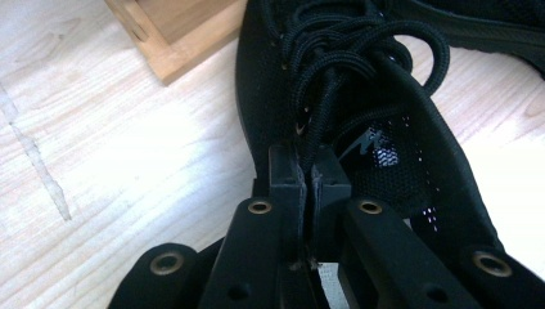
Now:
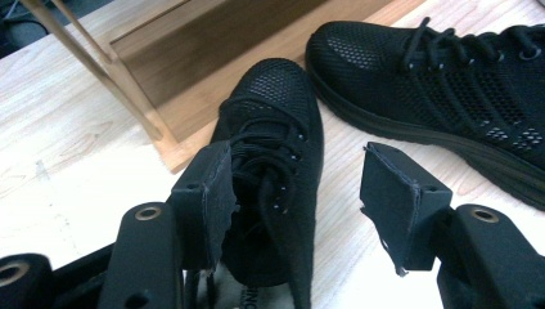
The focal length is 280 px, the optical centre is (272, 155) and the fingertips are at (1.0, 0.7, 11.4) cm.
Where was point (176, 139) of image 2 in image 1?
[166, 40]
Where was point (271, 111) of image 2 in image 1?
out of view
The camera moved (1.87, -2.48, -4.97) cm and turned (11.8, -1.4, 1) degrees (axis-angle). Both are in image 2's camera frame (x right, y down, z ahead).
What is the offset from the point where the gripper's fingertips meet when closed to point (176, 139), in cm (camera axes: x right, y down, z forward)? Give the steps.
Same point in image 1: (166, 40)
Lens distortion: small
With the camera's turn undone = (166, 40) rotated by (-11.8, 1.4, -1) degrees = (178, 105)
Disparity in y = 105 - 139 = -34 px
Pixels from centre = 105 - 155 = -50 px
Depth = (focal length * move down - pixels from centre * move ahead) / disparity = (280 * (-2.48) - (-50) * (-4.97)) / (-34) = (-694.4 - 248.5) / (-34) = -942.9 / (-34) = 27.7 cm
Right of the camera = (x - centre x) * depth / focal length = (176 - 272) * 27.7 / 280 = -9.5 cm
Down from the camera = (y - centre y) * depth / focal length = (139 - 155) * 27.7 / 280 = -1.6 cm
From the fingertips = (right, down, depth) - fingertips = (-9.5, -1.6, 27.7) - (1.0, 0.7, 11.4) = (-10.5, -2.3, 16.3) cm
Between the fingers? no
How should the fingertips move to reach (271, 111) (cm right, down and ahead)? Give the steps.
Same point in image 1: out of view, so can't triangulate
Depth ~ 20.4 cm
Right of the camera = (x - centre x) * depth / focal length = (271 - 272) * 20.4 / 280 = -0.1 cm
Down from the camera = (y - centre y) * depth / focal length = (111 - 155) * 20.4 / 280 = -3.2 cm
From the fingertips = (right, down, depth) - fingertips = (-0.1, -3.2, 20.4) - (1.0, 0.7, 11.4) = (-1.1, -3.9, 9.0) cm
Between the fingers? no
